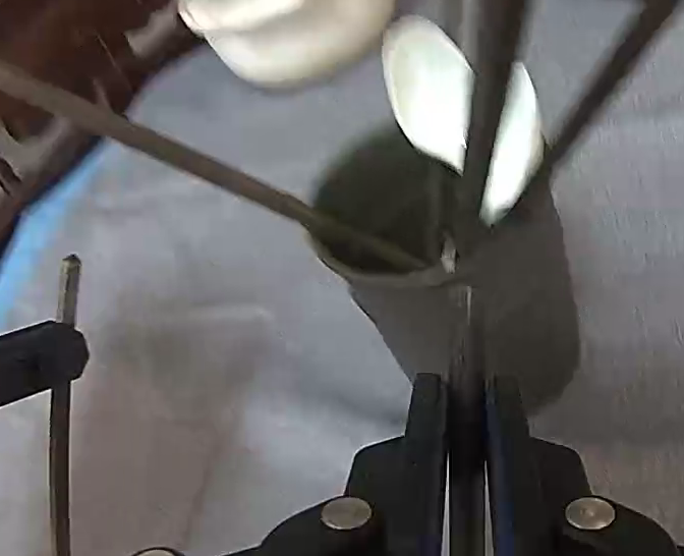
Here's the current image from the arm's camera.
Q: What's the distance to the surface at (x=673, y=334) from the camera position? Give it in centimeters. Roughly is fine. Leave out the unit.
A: 23
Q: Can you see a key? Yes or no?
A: no
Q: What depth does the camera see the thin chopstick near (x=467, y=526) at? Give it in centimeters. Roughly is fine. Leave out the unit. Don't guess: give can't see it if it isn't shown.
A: 11
